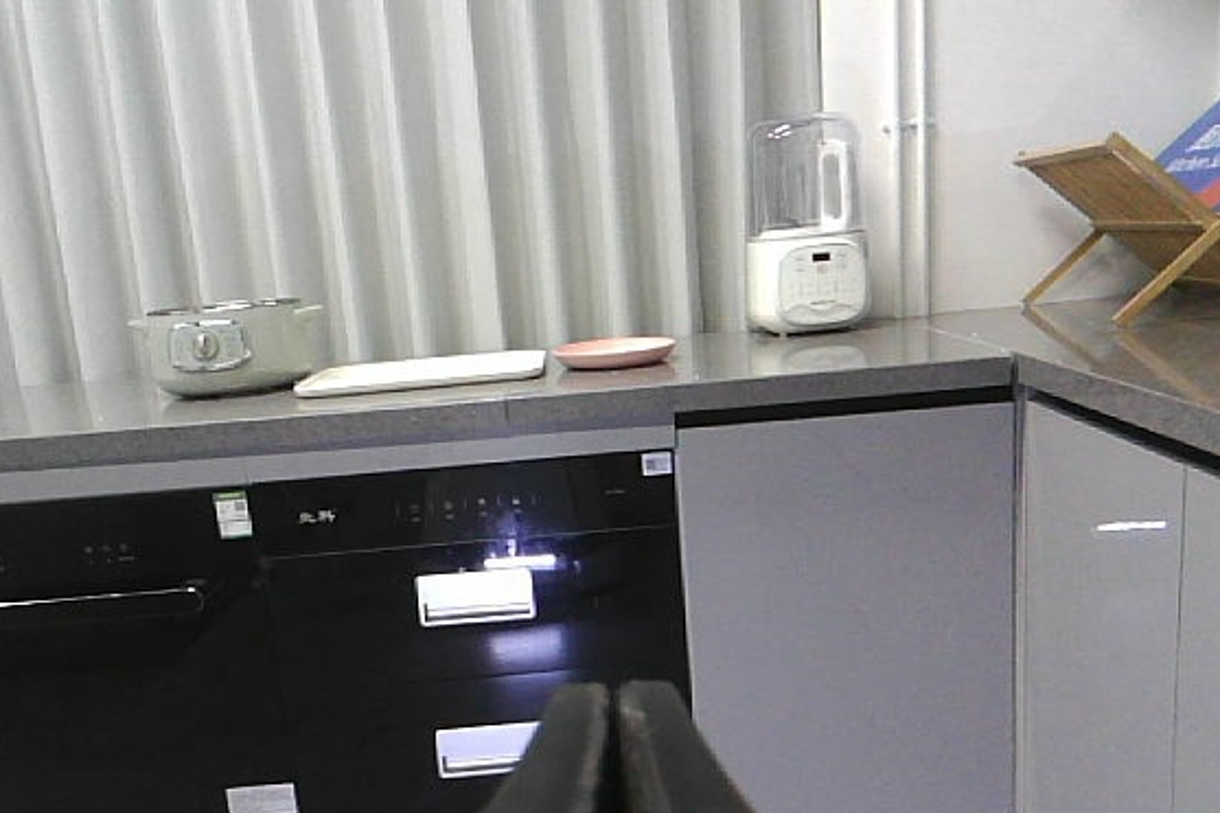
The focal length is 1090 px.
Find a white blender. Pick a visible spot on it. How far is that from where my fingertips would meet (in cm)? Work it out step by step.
Where the fingertips would meet: at (617, 764), depth ≈ 12.0 cm
White blender: at (807, 242), depth ≈ 182.6 cm
Ahead = object depth − fingertip depth = 182.6 − 12.0 = 170.6 cm
Right of the fingertips ≈ 31.8 cm
Down from the fingertips ≈ -45.1 cm
Distance = √(ahead² + right² + down²) = √(170.6² + 31.8² + (-45.1)²) = 179.3 cm
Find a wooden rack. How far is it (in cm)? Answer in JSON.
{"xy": [1109, 180], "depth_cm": 170.2}
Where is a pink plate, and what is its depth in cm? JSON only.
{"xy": [618, 351], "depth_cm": 163.7}
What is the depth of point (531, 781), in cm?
9.4
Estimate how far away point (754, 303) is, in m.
1.930
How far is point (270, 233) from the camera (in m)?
2.023
